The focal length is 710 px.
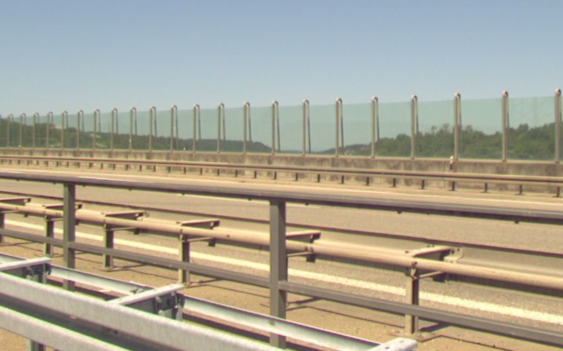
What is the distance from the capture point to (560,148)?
79.0 ft

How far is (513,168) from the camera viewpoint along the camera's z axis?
24758mm

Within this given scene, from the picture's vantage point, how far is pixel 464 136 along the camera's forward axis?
26.3 meters

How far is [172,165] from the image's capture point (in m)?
37.0

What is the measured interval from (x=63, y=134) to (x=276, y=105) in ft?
65.6

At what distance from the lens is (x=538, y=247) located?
1108 cm

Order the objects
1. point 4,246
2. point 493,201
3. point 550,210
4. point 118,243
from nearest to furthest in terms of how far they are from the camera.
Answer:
point 4,246 → point 118,243 → point 550,210 → point 493,201

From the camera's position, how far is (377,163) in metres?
29.1

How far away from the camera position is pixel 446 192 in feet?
86.3

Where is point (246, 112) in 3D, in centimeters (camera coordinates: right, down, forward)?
(-169, -306, 3481)

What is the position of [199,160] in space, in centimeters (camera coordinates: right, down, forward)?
(-421, -76, 3723)

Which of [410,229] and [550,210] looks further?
[550,210]

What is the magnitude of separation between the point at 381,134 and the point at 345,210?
11.5 m

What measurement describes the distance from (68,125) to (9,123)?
798 centimetres

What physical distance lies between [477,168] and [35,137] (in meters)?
34.6

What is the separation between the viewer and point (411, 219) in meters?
16.0

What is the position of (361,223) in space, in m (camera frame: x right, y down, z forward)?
(1.68, 0.97, 14.88)

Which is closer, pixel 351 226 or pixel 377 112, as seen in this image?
pixel 351 226

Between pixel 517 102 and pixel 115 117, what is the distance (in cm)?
2616

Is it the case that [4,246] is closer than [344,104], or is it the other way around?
[4,246]

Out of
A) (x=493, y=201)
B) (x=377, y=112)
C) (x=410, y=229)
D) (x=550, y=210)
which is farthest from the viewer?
(x=377, y=112)

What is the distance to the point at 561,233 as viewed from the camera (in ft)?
43.4

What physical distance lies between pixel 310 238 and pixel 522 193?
48.9 feet
